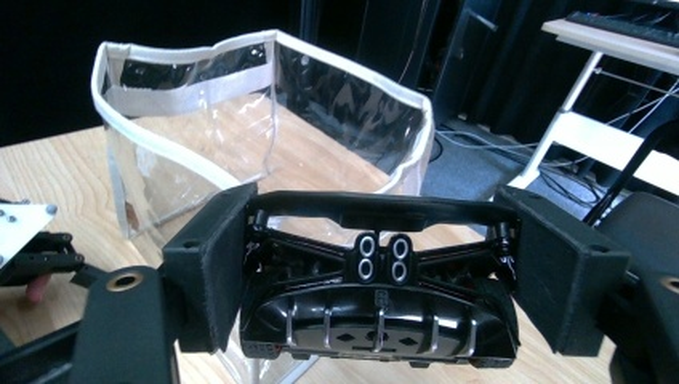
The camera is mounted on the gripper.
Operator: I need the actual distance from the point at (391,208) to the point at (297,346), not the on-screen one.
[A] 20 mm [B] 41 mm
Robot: B
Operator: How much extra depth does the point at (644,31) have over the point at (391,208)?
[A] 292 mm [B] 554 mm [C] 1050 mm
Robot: C
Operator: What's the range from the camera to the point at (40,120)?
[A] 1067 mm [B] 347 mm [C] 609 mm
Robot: A
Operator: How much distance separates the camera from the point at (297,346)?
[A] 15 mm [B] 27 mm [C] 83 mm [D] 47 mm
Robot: C
